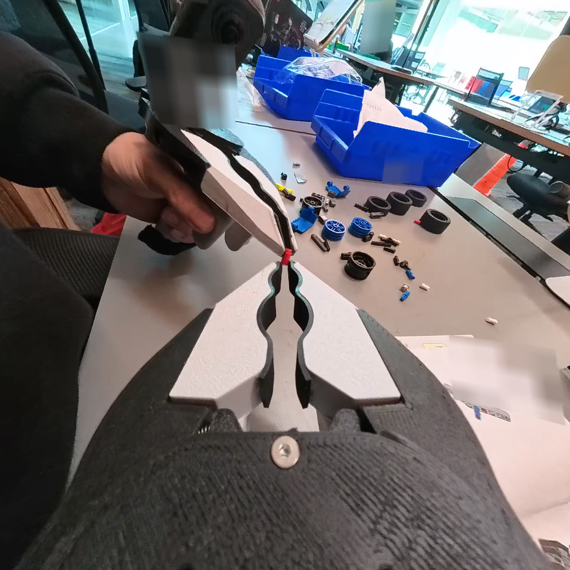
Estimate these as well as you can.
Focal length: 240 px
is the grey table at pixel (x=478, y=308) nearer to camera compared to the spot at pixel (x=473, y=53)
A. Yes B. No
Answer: A. Yes
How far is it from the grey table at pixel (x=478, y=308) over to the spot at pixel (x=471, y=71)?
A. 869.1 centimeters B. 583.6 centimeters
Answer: B. 583.6 centimeters
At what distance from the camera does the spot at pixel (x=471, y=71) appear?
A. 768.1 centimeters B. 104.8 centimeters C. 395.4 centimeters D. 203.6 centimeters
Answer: C. 395.4 centimeters
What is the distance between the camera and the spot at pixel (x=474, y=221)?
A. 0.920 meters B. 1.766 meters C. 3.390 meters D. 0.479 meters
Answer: D. 0.479 meters
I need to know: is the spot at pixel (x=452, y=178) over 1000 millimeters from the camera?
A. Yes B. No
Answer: B. No
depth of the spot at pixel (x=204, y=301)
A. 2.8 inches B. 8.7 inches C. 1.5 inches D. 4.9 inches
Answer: B. 8.7 inches
